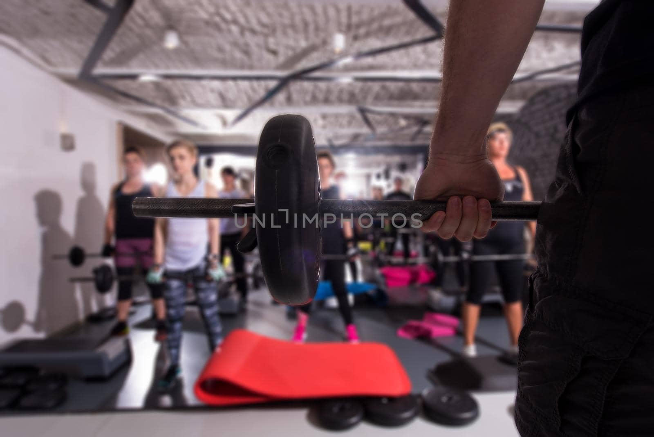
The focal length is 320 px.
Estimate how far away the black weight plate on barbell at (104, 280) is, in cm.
265.6
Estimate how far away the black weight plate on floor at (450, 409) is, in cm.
160.6
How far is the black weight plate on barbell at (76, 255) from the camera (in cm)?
284.2
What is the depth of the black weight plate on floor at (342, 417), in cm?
156.2
